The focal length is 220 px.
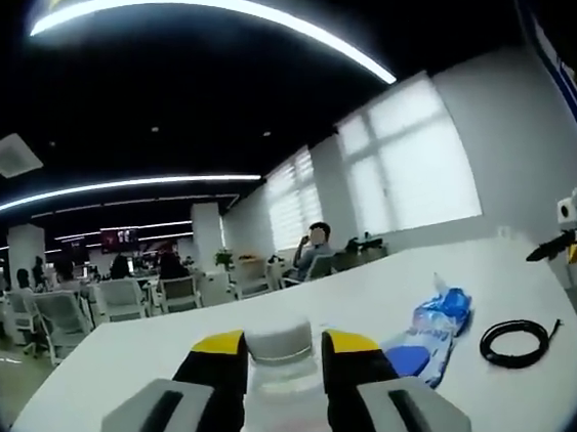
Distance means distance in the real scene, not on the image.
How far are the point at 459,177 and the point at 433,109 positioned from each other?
845mm

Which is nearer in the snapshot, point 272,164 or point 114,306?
point 114,306

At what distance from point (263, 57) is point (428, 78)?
194.7 centimetres

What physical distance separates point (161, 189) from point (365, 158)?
4.448 m

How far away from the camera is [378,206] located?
8.847 feet

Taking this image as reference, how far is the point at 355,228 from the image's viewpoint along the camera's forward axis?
10.039 feet

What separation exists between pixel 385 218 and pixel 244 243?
3911 millimetres

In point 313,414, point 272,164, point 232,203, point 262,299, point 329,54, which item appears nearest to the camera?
point 313,414

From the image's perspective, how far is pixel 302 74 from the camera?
235.5 cm

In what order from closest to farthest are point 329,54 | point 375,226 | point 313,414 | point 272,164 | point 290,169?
point 313,414 < point 329,54 < point 375,226 < point 290,169 < point 272,164

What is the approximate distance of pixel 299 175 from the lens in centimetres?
411.6

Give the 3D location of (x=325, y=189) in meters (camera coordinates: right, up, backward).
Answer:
(0.611, 0.438, -3.574)

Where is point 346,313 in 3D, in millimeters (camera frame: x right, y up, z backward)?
(164, -271, -548)

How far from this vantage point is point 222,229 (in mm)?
5657

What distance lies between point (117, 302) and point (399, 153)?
13.048 feet

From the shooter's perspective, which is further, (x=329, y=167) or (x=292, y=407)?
(x=329, y=167)

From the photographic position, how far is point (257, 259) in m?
3.277

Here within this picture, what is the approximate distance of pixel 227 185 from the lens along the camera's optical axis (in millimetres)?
5400

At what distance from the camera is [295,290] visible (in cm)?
100.2

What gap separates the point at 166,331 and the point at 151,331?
7.2cm

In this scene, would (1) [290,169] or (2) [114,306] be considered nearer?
(2) [114,306]

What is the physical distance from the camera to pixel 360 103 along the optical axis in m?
2.785

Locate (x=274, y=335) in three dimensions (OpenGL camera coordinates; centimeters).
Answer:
(-0.7, -5.6, -9.1)
